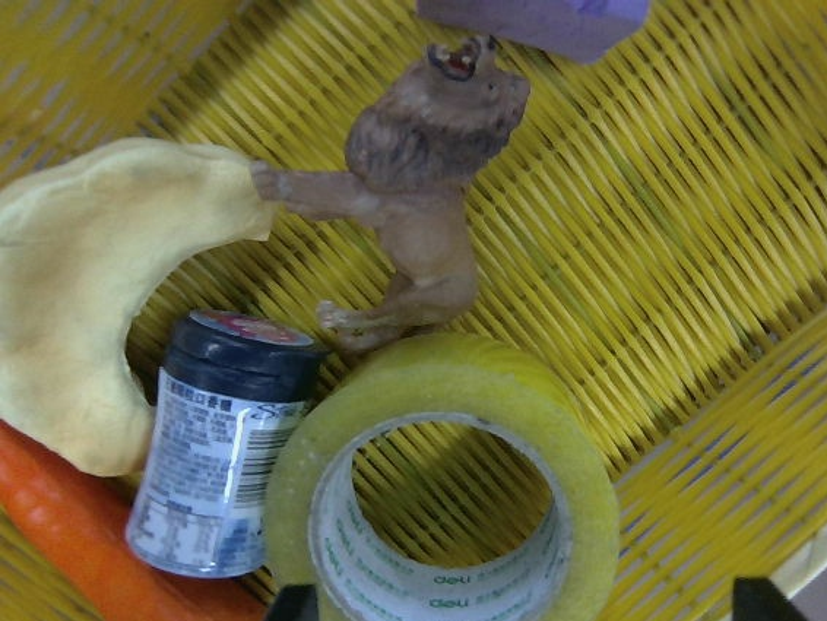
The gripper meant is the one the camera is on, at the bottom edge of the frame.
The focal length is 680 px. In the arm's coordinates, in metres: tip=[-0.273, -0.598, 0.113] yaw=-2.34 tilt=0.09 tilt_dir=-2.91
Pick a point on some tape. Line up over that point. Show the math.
Tape: at (440, 512)
Spot straight below the gripper: (482, 463)
Offset right in the image ~ -0.017 m
Offset up in the image ~ -0.020 m
Image right, in the arm's axes = (cos(yaw), sin(yaw)) = (cos(-2.34), sin(-2.34)) = (-0.696, -0.718)
Image up, in the arm's axes = (-sin(yaw), cos(yaw)) = (0.718, -0.696)
Move = offset right * image right + offset up * image up = -0.017 * (-0.696, -0.718) + (-0.020) * (0.718, -0.696) = (-0.003, 0.026) m
Goal = tip + move = (-0.273, -0.598) + (-0.003, 0.026) = (-0.276, -0.572) m
Length of the move = sqrt((-0.003)**2 + 0.026**2) = 0.026 m
Already lined up (within 0.02 m)? 0.026 >= 0.02, so no
